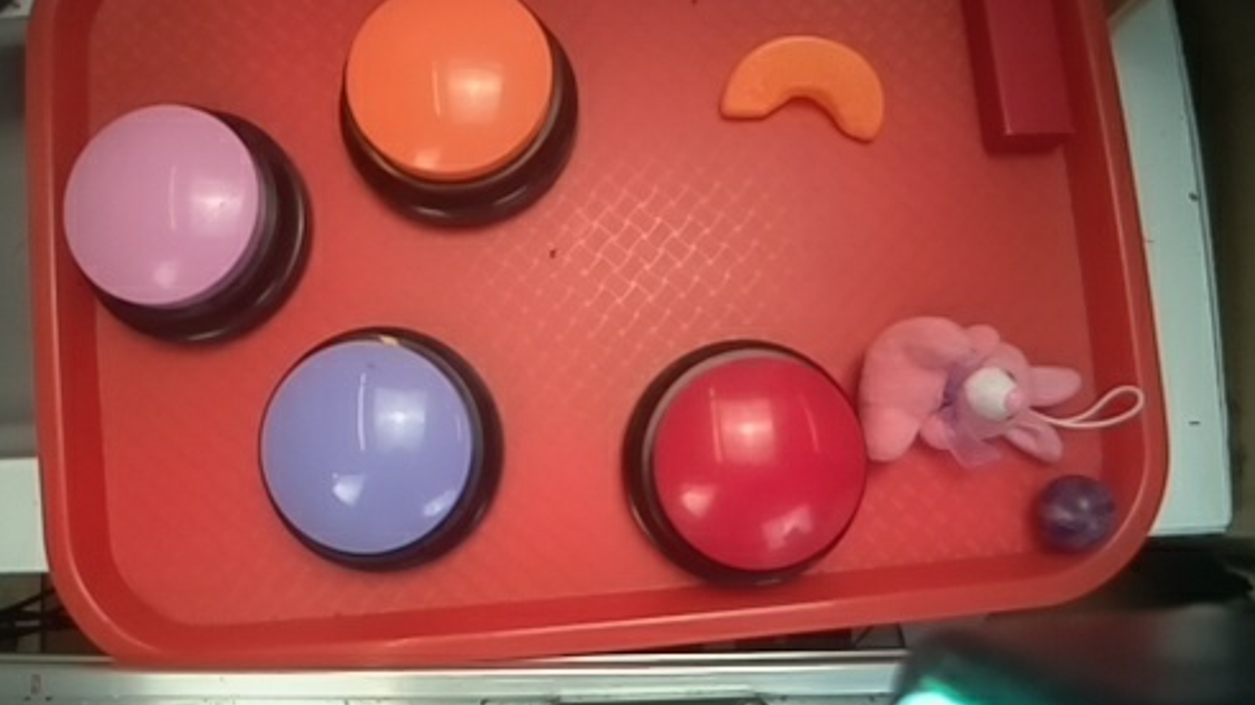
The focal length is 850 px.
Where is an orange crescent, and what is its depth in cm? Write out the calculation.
Pixel: (806, 85)
Opposite edges: (734, 71), (883, 96)
Size in the image = √((883 - 734)² + (96 - 71)²) = 151 px
True size ≈ 5.8 cm
Depth = focal length · true size / size in the image = 850 · 5.8 / 151 = 32.6 cm
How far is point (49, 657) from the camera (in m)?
0.313
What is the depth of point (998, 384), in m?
0.284
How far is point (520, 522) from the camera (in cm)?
31.5
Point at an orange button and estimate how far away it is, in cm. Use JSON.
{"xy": [451, 80], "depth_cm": 29.2}
